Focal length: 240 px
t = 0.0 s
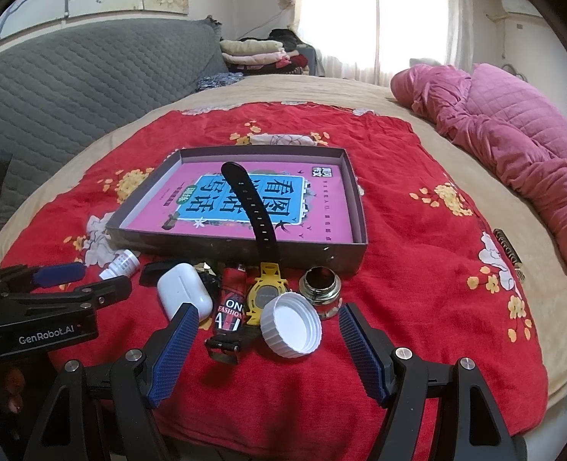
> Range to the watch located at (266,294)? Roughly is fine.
The distance from the camera to the watch located at (266,294) comes out to 204 mm.
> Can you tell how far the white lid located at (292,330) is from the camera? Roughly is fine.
The white lid located at (292,330) appears at a camera distance of 161 mm.
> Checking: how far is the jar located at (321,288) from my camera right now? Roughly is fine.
The estimated depth of the jar located at (321,288) from the camera is 187 mm.
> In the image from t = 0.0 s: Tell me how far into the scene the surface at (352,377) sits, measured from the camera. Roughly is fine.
The distance from the camera to the surface at (352,377) is 148 mm.
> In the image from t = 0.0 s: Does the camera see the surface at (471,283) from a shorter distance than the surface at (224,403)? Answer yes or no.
no
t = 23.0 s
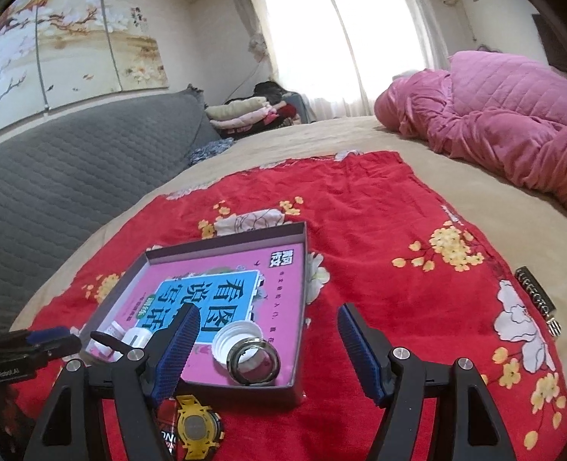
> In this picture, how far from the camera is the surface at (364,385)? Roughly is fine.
Along the camera's viewing axis, the surface at (364,385) is 72 mm out.
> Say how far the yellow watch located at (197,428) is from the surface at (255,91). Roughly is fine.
The vector from the yellow watch located at (197,428) to the surface at (255,91) has a length of 2971 mm.
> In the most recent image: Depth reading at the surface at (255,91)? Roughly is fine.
From the lens, the surface at (255,91) is about 2461 mm away.
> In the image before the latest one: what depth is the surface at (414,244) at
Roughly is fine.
As far as I can tell, the surface at (414,244) is 263 mm from the camera.
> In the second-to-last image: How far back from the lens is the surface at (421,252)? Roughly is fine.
Seen from the camera, the surface at (421,252) lies at a depth of 246 mm.
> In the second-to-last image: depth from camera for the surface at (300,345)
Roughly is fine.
The estimated depth of the surface at (300,345) from the camera is 156 mm.
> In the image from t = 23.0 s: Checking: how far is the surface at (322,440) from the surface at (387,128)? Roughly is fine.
The direct distance between the surface at (322,440) and the surface at (387,128) works out to 1122 mm.
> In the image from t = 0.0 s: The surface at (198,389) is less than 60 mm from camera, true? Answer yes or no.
no
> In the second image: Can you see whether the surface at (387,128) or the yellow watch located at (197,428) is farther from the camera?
For the surface at (387,128) versus the yellow watch located at (197,428), the deeper object is the surface at (387,128).
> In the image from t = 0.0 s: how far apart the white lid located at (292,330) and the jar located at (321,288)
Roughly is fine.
The jar located at (321,288) lies at a distance from the white lid located at (292,330) of about 43 mm.
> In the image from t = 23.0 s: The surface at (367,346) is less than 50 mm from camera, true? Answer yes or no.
no
